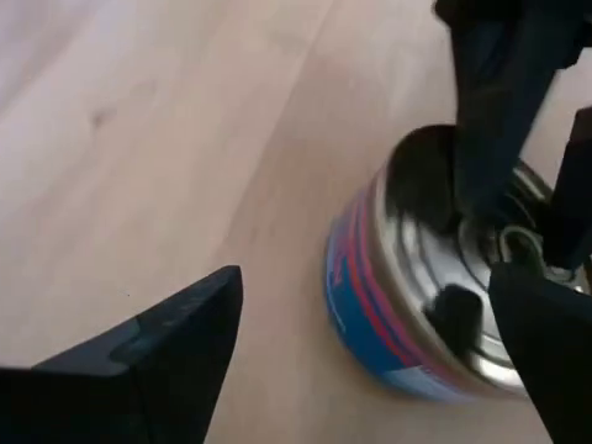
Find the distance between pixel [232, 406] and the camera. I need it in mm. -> 131 millimetres
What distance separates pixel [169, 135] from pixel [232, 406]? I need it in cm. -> 10.9 centimetres
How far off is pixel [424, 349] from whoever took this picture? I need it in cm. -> 11.1 centimetres
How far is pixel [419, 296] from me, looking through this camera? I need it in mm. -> 112 millimetres
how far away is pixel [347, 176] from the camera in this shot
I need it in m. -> 0.178 metres
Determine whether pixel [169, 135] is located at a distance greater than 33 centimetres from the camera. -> no
